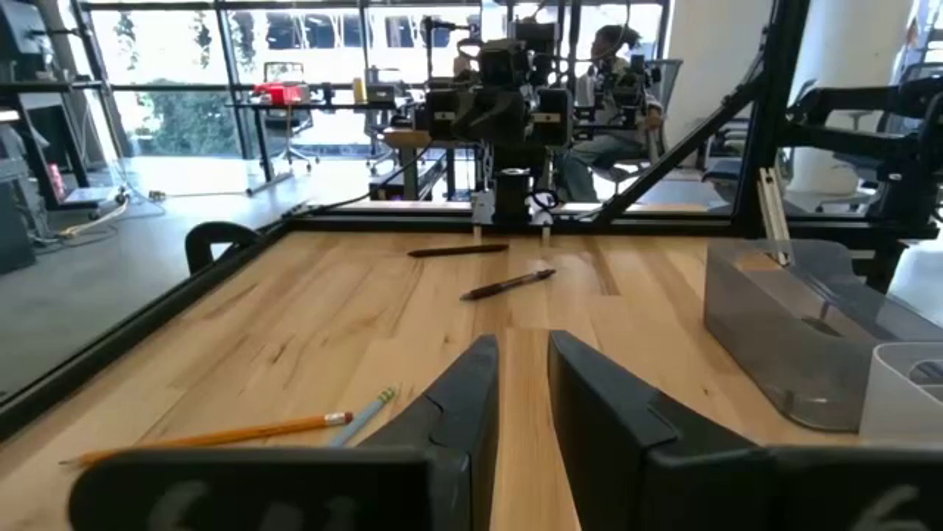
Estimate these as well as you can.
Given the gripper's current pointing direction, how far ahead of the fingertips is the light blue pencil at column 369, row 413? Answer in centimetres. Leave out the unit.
20.8
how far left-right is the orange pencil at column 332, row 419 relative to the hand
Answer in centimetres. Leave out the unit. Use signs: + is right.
-11.8
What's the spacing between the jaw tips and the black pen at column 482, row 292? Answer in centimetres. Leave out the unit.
44.6
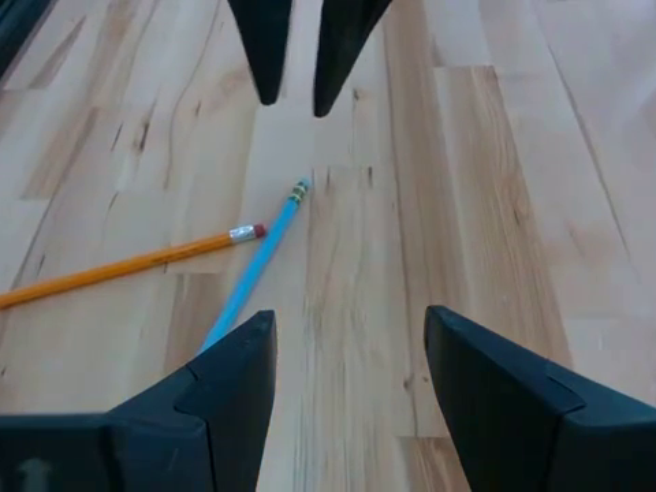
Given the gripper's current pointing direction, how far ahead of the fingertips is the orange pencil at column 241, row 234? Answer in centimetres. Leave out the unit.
15.0
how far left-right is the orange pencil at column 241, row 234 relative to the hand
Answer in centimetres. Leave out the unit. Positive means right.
-5.0
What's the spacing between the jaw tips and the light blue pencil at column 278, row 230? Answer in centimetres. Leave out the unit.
15.7
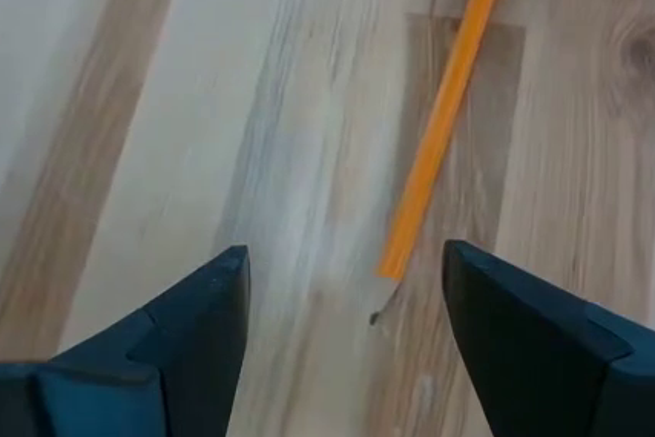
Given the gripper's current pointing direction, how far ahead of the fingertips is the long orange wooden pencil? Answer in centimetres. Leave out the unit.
5.2
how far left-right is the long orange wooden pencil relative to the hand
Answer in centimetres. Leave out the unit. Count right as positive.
2.8
